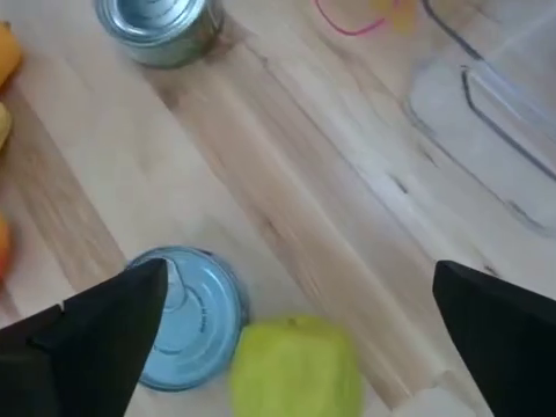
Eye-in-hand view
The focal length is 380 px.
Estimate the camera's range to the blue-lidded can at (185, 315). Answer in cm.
22.4 cm
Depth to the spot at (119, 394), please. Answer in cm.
8.0 cm
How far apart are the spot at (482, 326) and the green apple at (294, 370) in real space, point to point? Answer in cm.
10.8 cm
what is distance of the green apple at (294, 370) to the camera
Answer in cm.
17.6 cm
